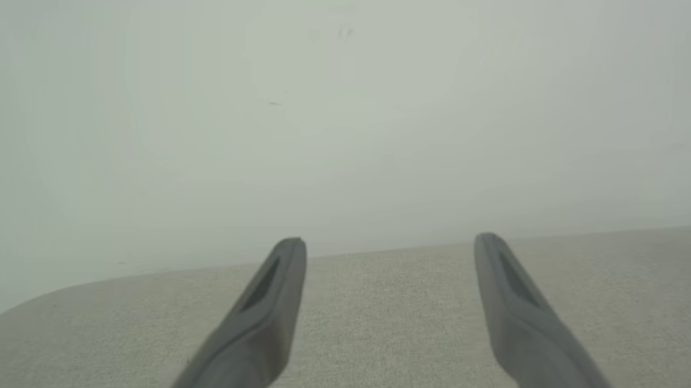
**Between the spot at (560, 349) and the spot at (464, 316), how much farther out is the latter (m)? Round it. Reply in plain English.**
Relative to the camera, the spot at (464, 316) is deeper than the spot at (560, 349) by 0.29 m.

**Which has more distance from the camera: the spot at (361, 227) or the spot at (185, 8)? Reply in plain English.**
Comparing the spot at (185, 8) with the spot at (361, 227), the object at greater depth is the spot at (361, 227).

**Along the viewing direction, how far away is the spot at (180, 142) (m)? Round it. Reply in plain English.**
The distance from the camera to the spot at (180, 142) is 0.66 m.

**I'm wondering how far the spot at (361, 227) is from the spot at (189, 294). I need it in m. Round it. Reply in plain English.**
The distance from the spot at (189, 294) to the spot at (361, 227) is 0.30 m.

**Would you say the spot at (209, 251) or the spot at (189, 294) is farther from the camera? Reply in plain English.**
In terms of distance to the camera, between the spot at (209, 251) and the spot at (189, 294) the larger belongs to the spot at (209, 251).

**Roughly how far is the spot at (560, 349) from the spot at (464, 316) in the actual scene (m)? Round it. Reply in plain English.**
The actual distance between the spot at (560, 349) and the spot at (464, 316) is close to 0.31 m.

